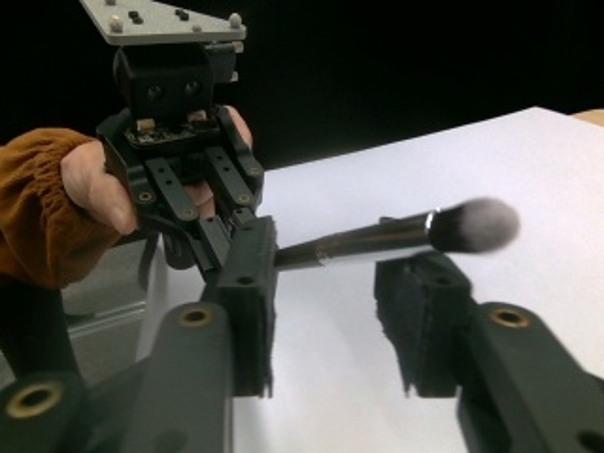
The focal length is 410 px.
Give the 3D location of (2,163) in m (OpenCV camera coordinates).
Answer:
(-0.213, -0.045, 0.283)

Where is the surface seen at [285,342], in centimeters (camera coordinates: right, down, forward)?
(-1.1, 7.7, 27.2)

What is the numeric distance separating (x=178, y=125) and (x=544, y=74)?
932 millimetres

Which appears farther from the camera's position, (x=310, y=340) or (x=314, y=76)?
(x=314, y=76)

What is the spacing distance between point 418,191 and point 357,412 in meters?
0.245

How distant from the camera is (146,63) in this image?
0.636 ft

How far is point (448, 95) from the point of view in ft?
2.830

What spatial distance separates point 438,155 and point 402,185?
0.078 m

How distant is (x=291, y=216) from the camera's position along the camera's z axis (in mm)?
409

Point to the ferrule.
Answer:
(369,242)

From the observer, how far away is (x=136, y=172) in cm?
19.3

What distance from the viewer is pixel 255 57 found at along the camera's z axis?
0.743 m

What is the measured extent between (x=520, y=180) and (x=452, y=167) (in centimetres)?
6.8

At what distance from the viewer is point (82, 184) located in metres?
0.250

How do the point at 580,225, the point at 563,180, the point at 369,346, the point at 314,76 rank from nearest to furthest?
the point at 369,346, the point at 580,225, the point at 563,180, the point at 314,76

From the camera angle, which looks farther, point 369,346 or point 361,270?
point 361,270

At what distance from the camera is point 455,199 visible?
386 mm

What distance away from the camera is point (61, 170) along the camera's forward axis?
274 mm
